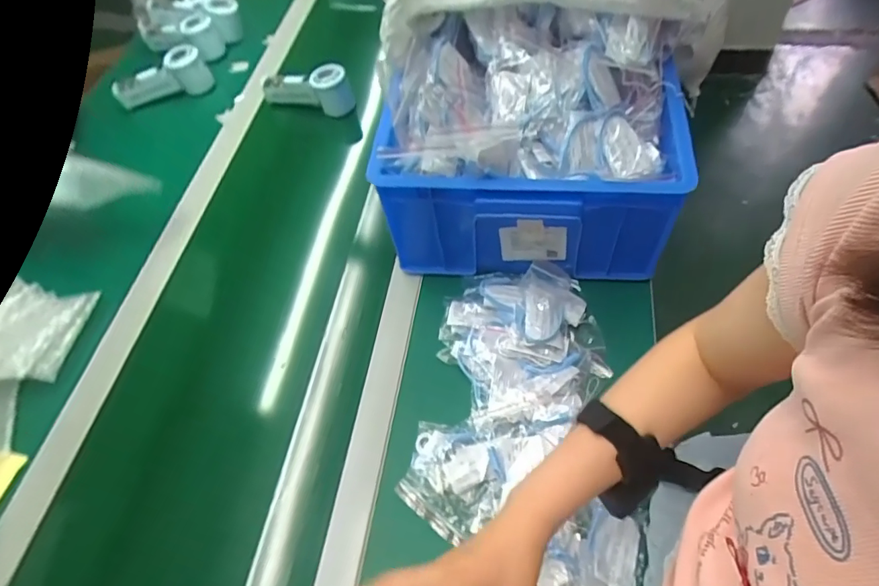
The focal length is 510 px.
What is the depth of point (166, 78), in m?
0.825
